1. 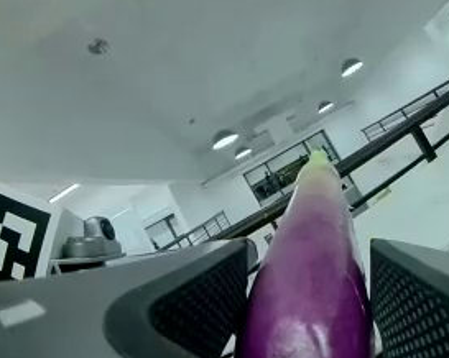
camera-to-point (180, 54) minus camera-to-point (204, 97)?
-1.29 metres
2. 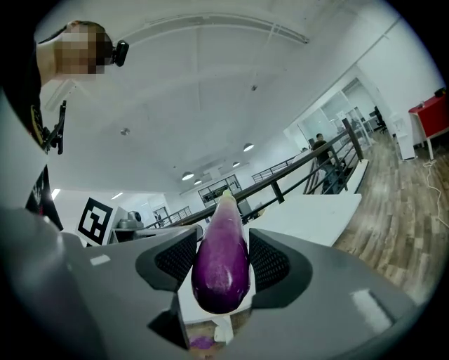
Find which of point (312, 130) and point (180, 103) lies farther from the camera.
point (312, 130)
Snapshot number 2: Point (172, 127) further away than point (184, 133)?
no
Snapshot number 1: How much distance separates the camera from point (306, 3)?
3.13 metres
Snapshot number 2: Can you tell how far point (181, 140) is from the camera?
3.52 metres
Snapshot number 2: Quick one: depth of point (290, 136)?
3.94 metres
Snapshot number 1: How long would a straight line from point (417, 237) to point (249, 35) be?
3.80 metres
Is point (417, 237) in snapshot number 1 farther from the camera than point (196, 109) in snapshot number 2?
no
